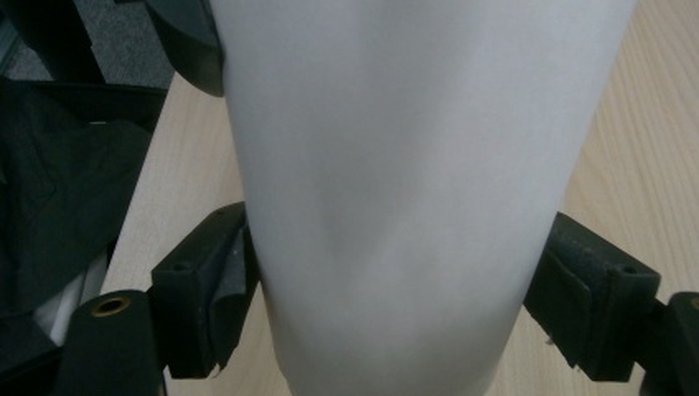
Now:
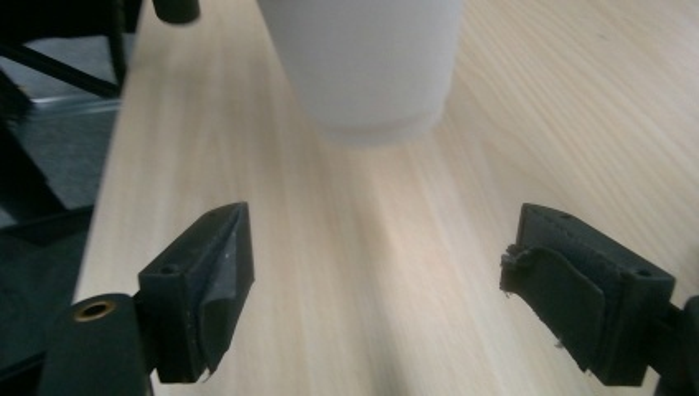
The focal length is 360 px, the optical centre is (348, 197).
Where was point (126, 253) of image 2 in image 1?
[182, 184]
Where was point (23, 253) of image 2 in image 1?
[65, 126]
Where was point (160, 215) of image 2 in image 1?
[224, 153]
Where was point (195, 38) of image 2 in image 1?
out of view
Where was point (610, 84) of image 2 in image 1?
out of view
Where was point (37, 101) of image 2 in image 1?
out of view
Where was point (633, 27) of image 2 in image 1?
out of view
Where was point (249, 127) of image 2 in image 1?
hidden
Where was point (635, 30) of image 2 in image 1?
out of view
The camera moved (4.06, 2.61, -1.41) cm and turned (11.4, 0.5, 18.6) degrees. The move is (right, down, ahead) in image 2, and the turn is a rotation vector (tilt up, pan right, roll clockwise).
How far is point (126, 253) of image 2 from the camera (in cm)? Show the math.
Same point in image 1: (182, 184)
Lens distortion: small
Corrected for the turn = (182, 184) rotated by (-11.4, -0.5, -18.6) degrees = (190, 311)
Disparity in x = 190 - 126 = 64 px
Pixels from centre = 190 - 348 = -158 px
Depth = (focal length * move right - pixels from centre * move ahead) / disparity = (360 * 4.06 - (-158) * (-1.41)) / 64 = (1461.6 - 222.78) / 64 = 1238.82 / 64 = 19.4 cm
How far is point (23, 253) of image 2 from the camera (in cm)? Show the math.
Same point in image 1: (65, 126)
Lens distortion: small
Corrected for the turn = (65, 126) rotated by (-11.4, -0.5, -18.6) degrees = (62, 292)
Disparity in x = 62 - 23 = 39 px
Pixels from centre = 62 - 348 = -286 px
Depth = (focal length * move right - pixels from centre * move ahead) / disparity = (360 * 4.06 - (-286) * (-1.41)) / 39 = (1461.6 - 403.26) / 39 = 1058.34 / 39 = 27.1 cm
